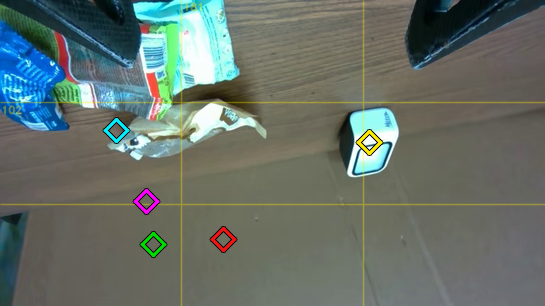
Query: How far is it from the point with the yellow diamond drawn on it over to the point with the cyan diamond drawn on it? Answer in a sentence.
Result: The 3D distance between the point with the yellow diamond drawn on it and the point with the cyan diamond drawn on it comes to 16.5 inches.
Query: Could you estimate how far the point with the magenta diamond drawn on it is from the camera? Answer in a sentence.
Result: From the viewpoint of this photo, the point with the magenta diamond drawn on it is 23.2 inches away.
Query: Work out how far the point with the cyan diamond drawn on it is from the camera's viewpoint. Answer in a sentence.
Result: Measured from the camera, the point with the cyan diamond drawn on it is 16.0 inches away.
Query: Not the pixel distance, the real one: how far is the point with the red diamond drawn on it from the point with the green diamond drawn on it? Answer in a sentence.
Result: Between the point with the red diamond drawn on it and the point with the green diamond drawn on it, the distance is 5.4 inches.
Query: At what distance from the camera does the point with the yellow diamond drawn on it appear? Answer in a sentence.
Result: From the lens, the point with the yellow diamond drawn on it is about 19.9 inches away.
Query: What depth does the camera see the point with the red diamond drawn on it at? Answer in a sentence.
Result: From where the picture was taken, the point with the red diamond drawn on it is about 22.2 inches away.
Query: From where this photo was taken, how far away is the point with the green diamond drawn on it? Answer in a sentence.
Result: The point with the green diamond drawn on it has a depth from the camera of 21.6 inches.
